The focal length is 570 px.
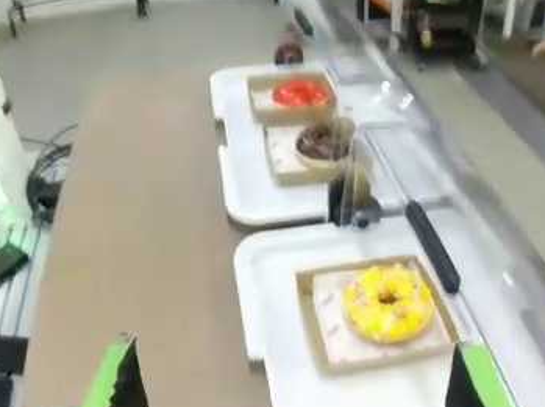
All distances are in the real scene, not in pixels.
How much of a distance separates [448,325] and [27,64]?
3389mm

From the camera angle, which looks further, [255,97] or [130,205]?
[255,97]

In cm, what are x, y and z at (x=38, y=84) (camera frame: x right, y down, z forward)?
(-134.6, -68.0, 302.4)

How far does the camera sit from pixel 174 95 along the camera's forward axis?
1027mm

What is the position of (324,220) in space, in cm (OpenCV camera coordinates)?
(6.6, 2.2, 72.0)

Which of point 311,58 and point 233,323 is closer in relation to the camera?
point 233,323

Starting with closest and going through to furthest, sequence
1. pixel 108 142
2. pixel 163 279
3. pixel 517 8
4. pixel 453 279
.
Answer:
pixel 453 279
pixel 163 279
pixel 108 142
pixel 517 8

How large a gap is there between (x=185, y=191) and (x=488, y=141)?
1959mm

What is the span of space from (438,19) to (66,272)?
2953 mm

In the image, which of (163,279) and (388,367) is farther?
(163,279)

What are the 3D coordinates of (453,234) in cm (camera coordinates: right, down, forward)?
(22.5, 3.9, 67.9)

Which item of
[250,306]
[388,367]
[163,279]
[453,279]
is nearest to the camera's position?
[453,279]

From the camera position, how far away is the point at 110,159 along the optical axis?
2.851 feet

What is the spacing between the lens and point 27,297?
2.748ft

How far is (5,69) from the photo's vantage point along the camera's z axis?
3.251m

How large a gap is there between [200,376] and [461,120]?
7.539 ft

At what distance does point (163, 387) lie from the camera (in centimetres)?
54.0

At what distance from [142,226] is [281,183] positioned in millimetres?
197

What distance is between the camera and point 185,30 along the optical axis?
354.8cm

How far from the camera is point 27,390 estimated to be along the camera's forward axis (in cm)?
53.6

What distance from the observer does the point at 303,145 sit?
83.3 cm

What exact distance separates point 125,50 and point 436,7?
188.6 cm

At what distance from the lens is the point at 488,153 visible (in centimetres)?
231.3
